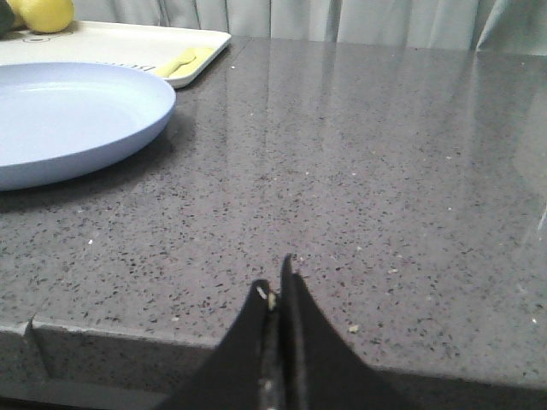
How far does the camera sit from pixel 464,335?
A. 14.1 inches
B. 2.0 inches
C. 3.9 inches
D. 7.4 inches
D.
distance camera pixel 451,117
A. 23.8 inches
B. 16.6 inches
B.
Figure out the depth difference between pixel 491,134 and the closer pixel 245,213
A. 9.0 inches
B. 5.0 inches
B.
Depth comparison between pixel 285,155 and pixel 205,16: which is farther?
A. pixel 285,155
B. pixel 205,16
B.
